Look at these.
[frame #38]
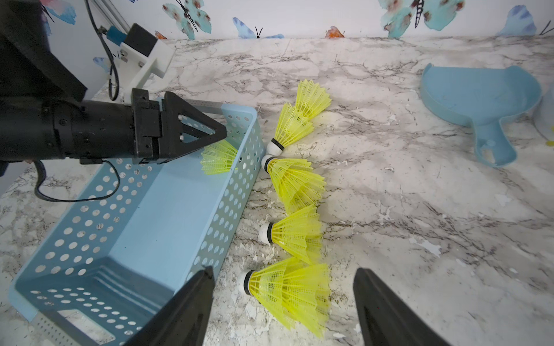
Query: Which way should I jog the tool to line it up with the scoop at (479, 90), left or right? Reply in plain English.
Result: From the hand's current position, the scoop at (479, 90) is to the right.
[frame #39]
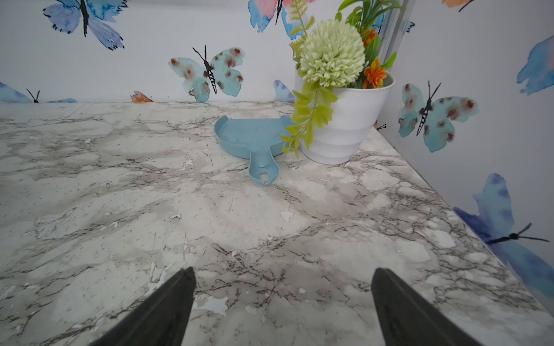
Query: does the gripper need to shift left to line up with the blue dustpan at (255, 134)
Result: yes
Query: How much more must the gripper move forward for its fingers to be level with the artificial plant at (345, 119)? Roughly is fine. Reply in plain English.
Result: The along-axis distance from the fingertips to the artificial plant at (345, 119) works out to 17 centimetres.
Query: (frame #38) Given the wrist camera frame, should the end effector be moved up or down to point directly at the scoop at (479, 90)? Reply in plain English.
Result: In the camera picture, the jaws need to travel toward the scoop at (479, 90) by going up.
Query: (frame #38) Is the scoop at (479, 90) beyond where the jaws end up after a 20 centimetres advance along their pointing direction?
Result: yes
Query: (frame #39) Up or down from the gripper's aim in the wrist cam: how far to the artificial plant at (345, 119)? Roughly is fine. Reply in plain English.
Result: In the wrist view, the vertical jog that puts the tool tip in line with the artificial plant at (345, 119) is 4 centimetres up.
